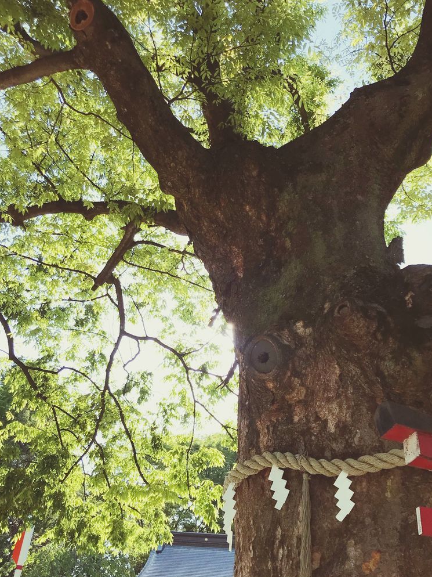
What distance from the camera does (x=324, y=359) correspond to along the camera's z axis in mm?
1857

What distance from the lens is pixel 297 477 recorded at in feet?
5.69

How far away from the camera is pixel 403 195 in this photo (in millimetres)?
5735

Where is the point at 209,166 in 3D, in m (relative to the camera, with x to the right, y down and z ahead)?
(-0.04, -0.68, 2.79)

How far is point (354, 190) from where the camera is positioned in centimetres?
247

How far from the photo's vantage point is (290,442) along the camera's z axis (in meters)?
1.82

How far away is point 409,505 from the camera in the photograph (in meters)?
1.57

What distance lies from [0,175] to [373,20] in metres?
3.82

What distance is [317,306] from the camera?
6.54 feet

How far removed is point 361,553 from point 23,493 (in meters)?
4.43

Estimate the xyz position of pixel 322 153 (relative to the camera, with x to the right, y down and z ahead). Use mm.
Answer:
(566, -718, 2649)

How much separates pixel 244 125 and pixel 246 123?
307 mm

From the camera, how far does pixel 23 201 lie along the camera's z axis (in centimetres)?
507

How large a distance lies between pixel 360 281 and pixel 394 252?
0.43 meters

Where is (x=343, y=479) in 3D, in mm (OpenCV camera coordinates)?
(420, 627, 1595)

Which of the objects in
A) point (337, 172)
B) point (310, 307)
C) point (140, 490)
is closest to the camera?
point (310, 307)

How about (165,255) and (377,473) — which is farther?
(165,255)

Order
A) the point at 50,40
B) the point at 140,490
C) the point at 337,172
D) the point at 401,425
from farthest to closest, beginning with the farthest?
the point at 140,490 > the point at 50,40 > the point at 337,172 > the point at 401,425

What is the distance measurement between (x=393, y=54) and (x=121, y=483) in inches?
207

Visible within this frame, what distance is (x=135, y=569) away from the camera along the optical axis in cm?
1902

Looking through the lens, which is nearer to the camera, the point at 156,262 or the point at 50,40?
the point at 50,40

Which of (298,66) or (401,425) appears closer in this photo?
(401,425)

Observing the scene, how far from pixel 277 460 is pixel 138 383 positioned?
4.80 meters
